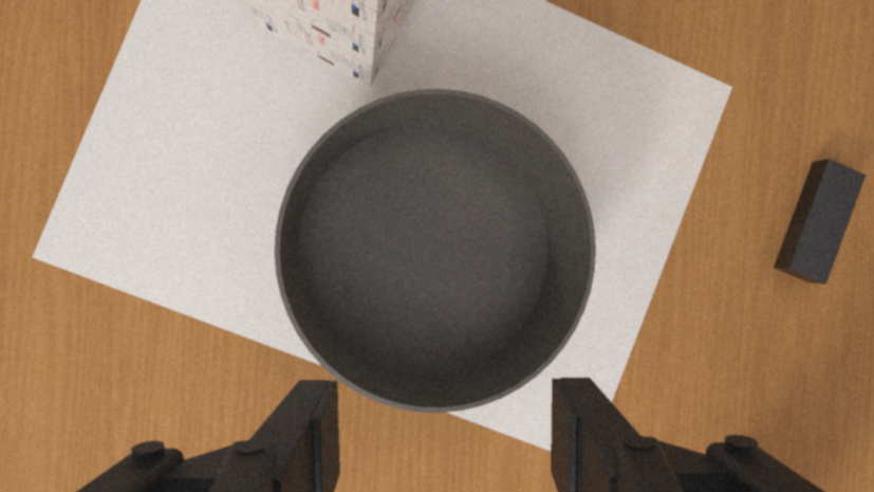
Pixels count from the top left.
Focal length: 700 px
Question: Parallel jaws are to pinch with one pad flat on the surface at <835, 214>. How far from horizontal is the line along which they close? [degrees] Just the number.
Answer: 90

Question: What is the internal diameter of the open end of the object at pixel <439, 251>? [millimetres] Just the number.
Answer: 169

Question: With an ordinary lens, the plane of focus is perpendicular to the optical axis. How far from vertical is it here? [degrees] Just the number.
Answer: 83

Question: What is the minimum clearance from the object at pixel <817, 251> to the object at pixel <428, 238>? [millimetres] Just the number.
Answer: 160

